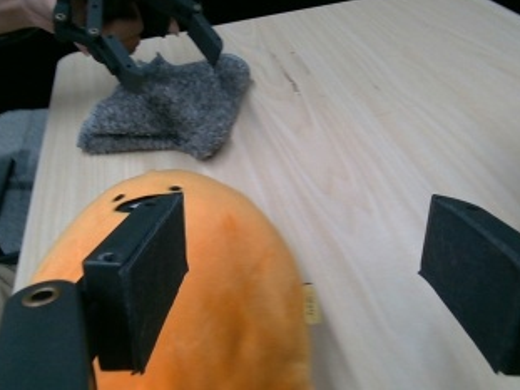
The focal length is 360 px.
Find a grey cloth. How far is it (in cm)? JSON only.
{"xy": [179, 116], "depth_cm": 31.8}
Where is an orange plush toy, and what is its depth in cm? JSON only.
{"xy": [233, 338], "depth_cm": 13.3}
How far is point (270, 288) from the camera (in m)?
0.153
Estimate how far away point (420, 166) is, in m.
0.304
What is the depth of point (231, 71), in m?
0.372
